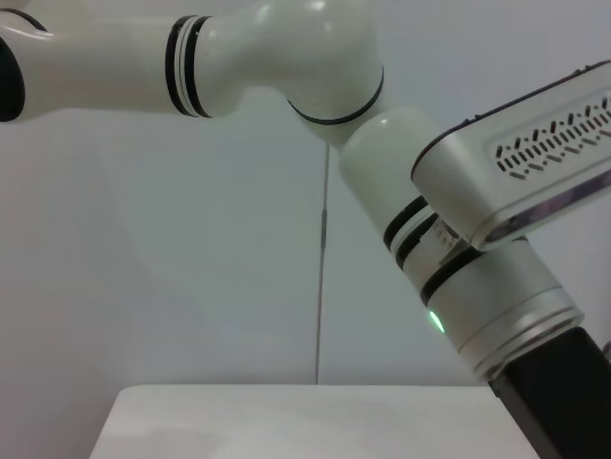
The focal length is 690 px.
- How far is the spot at pixel (101, 351) from where the picture was taken (cm)?
- 75.0 cm.
- In this photo, does the spot at pixel (580, 66) lie less than 200 cm from the point the shot was taken from?
- Yes.
- Find the distance between the spot at pixel (433, 335) and the camera. Report lengths in cm.
- 82.8 cm.
- Depth estimate for the spot at pixel (319, 274), please. Report lengths in cm.
- 79.3 cm.
- Determine whether the spot at pixel (480, 349) or the spot at pixel (14, 413) is closer to the camera.
- The spot at pixel (480, 349).
- depth of the spot at pixel (396, 442)
Report lengths in cm.
- 66.9 cm.
- Please give distance of the spot at pixel (433, 335) from the spot at pixel (580, 66). Report lengths in cm.
- 35.2 cm.
